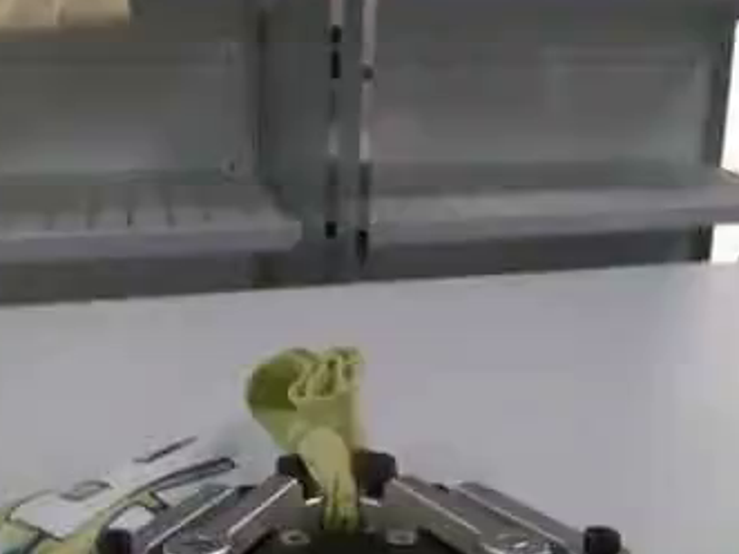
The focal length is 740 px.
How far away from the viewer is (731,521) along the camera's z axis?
0.340 m

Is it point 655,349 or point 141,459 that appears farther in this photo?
point 655,349

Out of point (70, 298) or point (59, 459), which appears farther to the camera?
point (70, 298)

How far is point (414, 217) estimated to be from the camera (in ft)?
3.750

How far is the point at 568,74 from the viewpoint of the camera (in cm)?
155.3

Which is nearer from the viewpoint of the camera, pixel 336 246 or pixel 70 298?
pixel 336 246

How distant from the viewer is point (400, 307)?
0.584m

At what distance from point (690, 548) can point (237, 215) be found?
0.884 metres

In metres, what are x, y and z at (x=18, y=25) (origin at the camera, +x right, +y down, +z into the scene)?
(-0.439, -0.315, 0.880)

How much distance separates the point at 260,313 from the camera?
55.1 centimetres

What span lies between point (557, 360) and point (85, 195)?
3.028 ft

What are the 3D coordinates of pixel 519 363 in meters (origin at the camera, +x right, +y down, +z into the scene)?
(0.095, 0.056, 0.493)

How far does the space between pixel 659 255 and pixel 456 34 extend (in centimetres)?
68.8

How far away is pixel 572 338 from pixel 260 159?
0.940 meters

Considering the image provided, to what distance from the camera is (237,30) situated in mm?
1325

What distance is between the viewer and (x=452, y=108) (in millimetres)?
1497

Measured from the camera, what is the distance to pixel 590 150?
1621 millimetres
